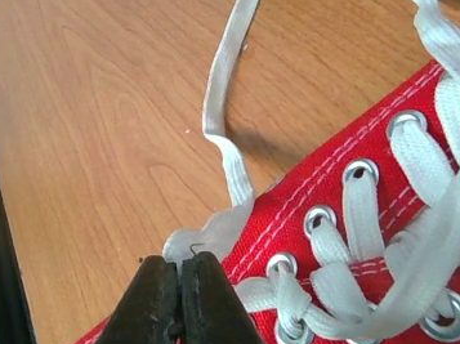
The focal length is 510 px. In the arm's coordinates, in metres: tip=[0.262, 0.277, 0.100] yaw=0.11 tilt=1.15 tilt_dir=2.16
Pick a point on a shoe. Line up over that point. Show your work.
Shoe: at (402, 272)
Spot straight below the gripper: (287, 298)
Error right in the image: about 0.026 m
Error up in the image: about 0.004 m
Image right, in the arm's axes = (cos(yaw), sin(yaw)) = (cos(0.11), sin(0.11)) = (0.994, 0.110)
Image up, in the arm's axes = (-sin(yaw), cos(yaw)) = (-0.110, 0.994)
Move = error right * image right + error up * image up = 0.026 * (0.994, 0.110) + 0.004 * (-0.110, 0.994) = (0.025, 0.007) m
Goal = tip + move = (0.262, 0.277) + (0.025, 0.007) = (0.287, 0.284) m
Distance to move = sqrt(0.025^2 + 0.007^2) = 0.026 m
Lined up before moving (within 0.02 m)? 0.026 >= 0.02, so no
